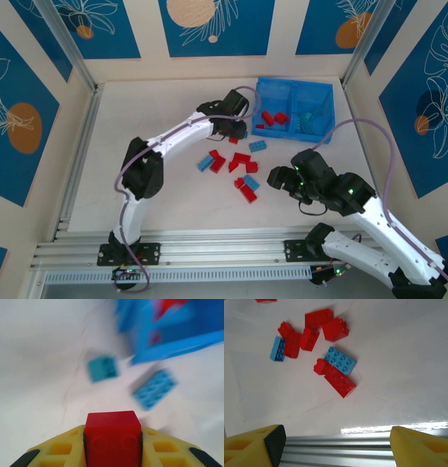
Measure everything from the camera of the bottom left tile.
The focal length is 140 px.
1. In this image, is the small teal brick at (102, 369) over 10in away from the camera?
no
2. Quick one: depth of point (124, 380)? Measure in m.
0.219m, roughly.
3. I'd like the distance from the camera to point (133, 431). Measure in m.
That's 0.069m.
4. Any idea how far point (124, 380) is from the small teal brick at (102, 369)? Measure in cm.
They're about 4.8cm apart.
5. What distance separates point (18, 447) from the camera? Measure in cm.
I'd say 19.3cm.
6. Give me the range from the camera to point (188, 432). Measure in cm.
It's 22.5cm away.
